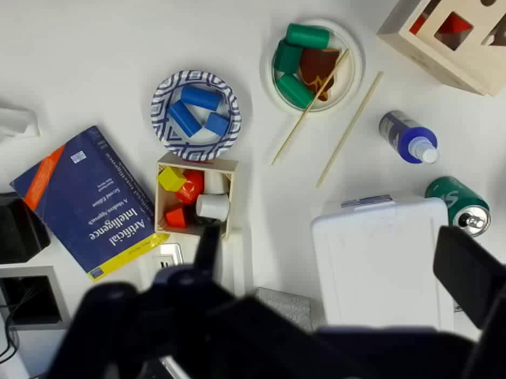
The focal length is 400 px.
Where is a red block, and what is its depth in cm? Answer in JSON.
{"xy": [191, 187], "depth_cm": 69.4}
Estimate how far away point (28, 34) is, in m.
0.665
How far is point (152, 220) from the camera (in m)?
0.731
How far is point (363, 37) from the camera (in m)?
0.622
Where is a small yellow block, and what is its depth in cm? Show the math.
Position in the image: (171, 178)
Edge pixels: (161, 170), (180, 187)
Span in the image = √((180 − 161)² + (187 − 170)²) = 25 px
Actual span ≈ 4.4 cm
Distance from the camera = focal length × actual span / span in the image = 400 × 4.4 / 25 = 70.4 cm
